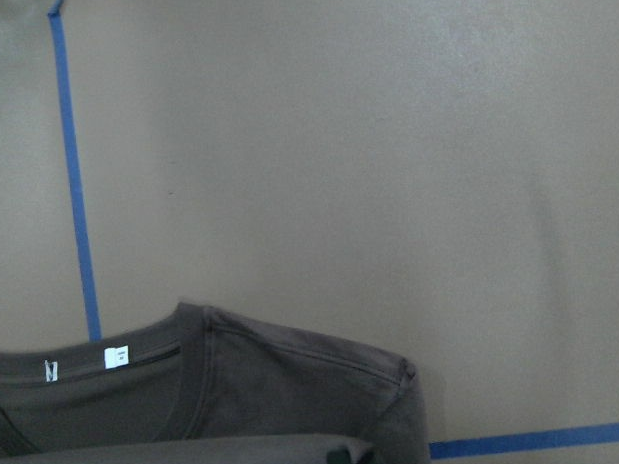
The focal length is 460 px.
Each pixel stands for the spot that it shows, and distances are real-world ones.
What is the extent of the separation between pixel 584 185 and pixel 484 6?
0.401 feet

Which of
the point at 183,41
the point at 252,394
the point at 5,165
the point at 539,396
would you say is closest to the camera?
the point at 539,396

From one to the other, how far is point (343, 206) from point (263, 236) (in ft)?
0.183

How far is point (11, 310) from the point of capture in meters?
0.340

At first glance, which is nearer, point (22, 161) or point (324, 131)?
point (324, 131)

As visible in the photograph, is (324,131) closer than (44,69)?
Yes

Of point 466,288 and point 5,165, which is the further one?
point 5,165

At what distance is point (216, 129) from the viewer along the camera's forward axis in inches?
12.31

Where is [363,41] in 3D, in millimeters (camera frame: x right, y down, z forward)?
(34, -121, 293)

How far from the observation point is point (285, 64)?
304 mm

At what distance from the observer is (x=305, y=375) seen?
283 millimetres

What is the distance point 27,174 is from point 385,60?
27.1 centimetres

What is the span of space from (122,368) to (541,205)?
0.932 feet

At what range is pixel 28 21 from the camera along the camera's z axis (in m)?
0.353

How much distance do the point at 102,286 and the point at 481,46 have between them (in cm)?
29.4

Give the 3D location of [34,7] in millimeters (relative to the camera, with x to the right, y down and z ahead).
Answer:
(-210, -172, 353)

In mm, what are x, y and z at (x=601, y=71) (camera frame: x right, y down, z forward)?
(167, -92, 261)

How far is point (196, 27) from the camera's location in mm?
321

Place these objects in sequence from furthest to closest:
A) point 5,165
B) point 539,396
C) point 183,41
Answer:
point 5,165, point 183,41, point 539,396

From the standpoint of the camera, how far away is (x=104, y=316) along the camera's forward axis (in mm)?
322

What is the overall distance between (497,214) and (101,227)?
10.37 inches

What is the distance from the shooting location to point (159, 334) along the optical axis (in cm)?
30.7

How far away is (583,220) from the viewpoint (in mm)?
259
